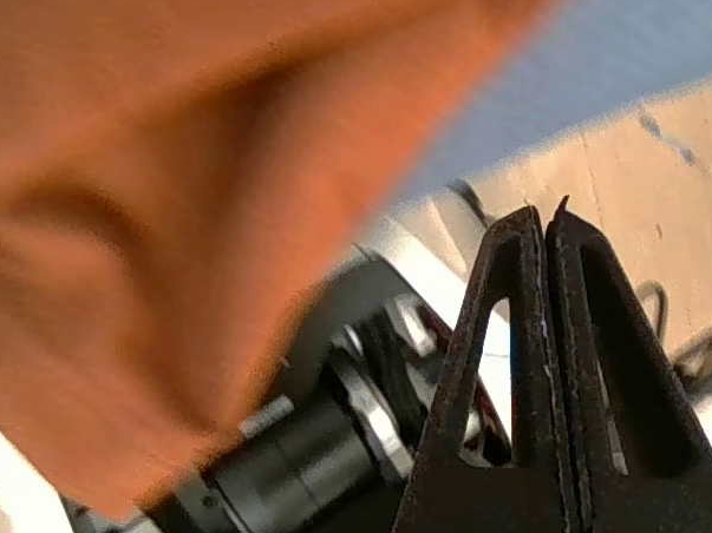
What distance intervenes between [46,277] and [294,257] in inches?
2.01

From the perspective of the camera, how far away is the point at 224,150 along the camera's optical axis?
7.04 inches

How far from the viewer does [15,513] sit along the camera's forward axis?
0.54 metres

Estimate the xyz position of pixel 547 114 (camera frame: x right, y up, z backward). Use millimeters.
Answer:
(60, 47, -234)

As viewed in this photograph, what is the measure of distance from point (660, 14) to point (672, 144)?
0.89 m

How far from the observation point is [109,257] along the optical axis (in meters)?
0.18

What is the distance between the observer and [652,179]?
1048 millimetres

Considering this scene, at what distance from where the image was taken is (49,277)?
17.1cm

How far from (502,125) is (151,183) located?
10.3 centimetres

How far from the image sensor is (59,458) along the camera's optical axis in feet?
0.57

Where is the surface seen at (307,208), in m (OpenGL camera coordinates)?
(-0.010, 0.013, -0.179)

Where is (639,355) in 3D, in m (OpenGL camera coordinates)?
(0.035, -0.011, -0.091)

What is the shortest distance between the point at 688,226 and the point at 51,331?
1.08 m

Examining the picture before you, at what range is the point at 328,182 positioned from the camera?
179 millimetres

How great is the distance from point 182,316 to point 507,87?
11.0 centimetres

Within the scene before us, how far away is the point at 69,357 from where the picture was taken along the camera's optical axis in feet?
0.57

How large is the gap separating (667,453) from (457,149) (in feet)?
0.49

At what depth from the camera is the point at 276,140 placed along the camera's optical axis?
174mm
